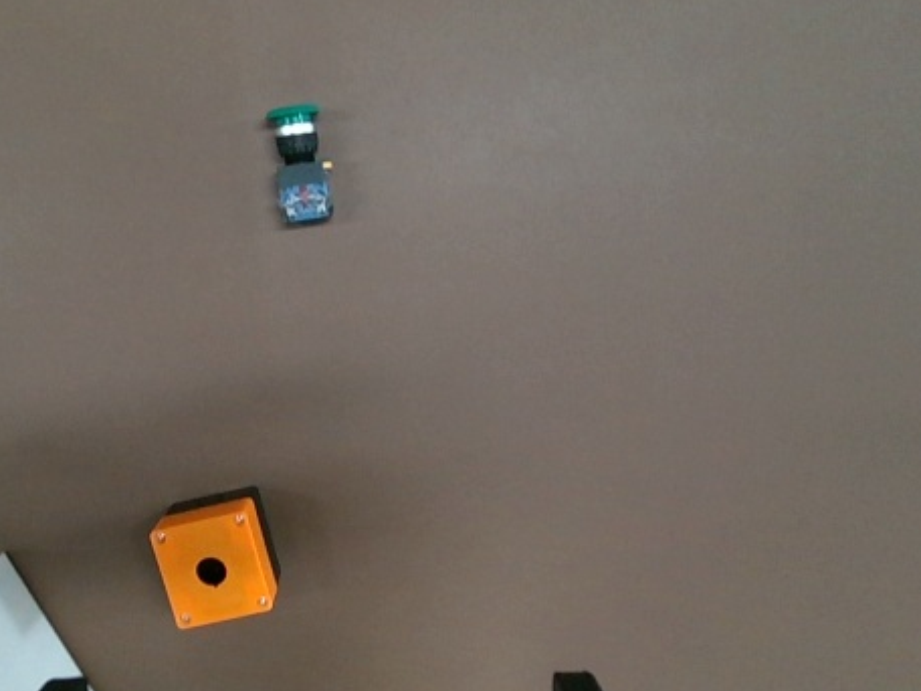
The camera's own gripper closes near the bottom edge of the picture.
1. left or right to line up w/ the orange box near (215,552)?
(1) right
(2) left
2
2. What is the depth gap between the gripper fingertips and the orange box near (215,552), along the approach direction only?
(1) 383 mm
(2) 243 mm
1
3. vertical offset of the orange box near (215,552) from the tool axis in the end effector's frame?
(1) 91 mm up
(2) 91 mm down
2
